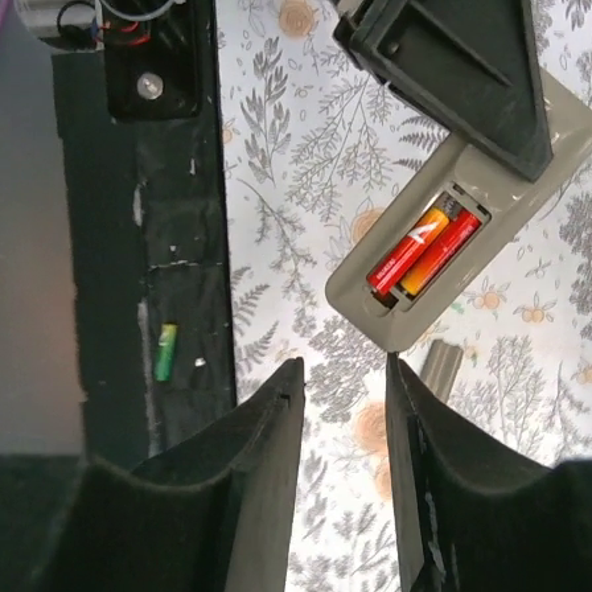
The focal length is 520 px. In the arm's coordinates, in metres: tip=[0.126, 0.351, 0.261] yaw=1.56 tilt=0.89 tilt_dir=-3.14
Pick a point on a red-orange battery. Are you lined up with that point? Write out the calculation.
Red-orange battery: pixel (461, 229)
Spot straight below the gripper: (354, 331)
Error right in the image ≈ 0.046 m
Error up in the image ≈ 0.051 m
Image right, in the arm's axes = (cos(yaw), sin(yaw)) = (cos(1.56), sin(1.56)) = (0.011, 1.000)
Image up, in the arm's axes = (-sin(yaw), cos(yaw)) = (-1.000, 0.011)
Move = error right × image right + error up × image up = 0.046 × (0.011, 1.000) + 0.051 × (-1.000, 0.011) = (-0.050, 0.047) m
Target = tip + move = (0.126, 0.351) + (-0.050, 0.047) = (0.076, 0.398) m
Length of the move = √((-0.050)² + 0.047²) = 0.069 m
Lined up (within 0.02 m)? 0.069 ≥ 0.02, so no
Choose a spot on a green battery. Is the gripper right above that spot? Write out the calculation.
Green battery: pixel (168, 332)
Spot straight below the gripper: (354, 331)
Error right in the image ≈ -0.141 m
Error up in the image ≈ 0.000 m
Image right, in the arm's axes = (cos(yaw), sin(yaw)) = (cos(1.56), sin(1.56)) = (0.011, 1.000)
Image up, in the arm's axes = (-sin(yaw), cos(yaw)) = (-1.000, 0.011)
Move = error right × image right + error up × image up = -0.141 × (0.011, 1.000) + 0.000 × (-1.000, 0.011) = (-0.002, -0.141) m
Target = tip + move = (0.126, 0.351) + (-0.002, -0.141) = (0.124, 0.210) m
Length of the move = √((-0.002)² + (-0.141)²) = 0.141 m
Lined up (within 0.02 m)? 0.141 ≥ 0.02, so no
